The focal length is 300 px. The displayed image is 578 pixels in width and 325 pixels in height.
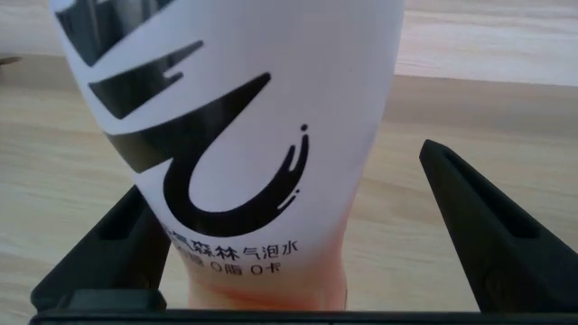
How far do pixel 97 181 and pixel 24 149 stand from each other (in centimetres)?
11.6

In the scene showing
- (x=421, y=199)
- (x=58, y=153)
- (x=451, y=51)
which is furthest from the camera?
(x=451, y=51)

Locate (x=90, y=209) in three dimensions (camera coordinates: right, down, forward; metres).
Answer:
(-0.152, 0.037, 0.227)

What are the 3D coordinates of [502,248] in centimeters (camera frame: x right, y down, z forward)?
(5.4, 2.2, 7.4)

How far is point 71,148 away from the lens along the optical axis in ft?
0.971

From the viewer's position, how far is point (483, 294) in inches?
3.22

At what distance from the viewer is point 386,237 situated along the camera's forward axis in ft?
0.646

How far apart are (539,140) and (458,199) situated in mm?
269

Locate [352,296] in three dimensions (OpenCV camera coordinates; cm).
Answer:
(3.7, 7.6, 16.6)

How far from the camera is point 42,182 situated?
25.5 centimetres

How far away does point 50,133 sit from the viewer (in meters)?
0.322

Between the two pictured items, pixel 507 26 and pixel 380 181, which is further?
pixel 507 26

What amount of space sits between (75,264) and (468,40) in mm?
438

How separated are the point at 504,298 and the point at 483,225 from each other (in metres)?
0.018

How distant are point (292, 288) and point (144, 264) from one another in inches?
1.52

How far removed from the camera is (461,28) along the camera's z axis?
357mm

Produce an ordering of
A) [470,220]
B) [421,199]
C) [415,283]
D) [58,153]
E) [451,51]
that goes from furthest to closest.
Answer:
1. [451,51]
2. [58,153]
3. [421,199]
4. [415,283]
5. [470,220]

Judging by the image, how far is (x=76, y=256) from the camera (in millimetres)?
68

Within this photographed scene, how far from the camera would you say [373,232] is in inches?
7.90

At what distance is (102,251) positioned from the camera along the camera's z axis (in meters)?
0.070

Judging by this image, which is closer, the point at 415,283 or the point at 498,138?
the point at 415,283

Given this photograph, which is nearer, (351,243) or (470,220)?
(470,220)
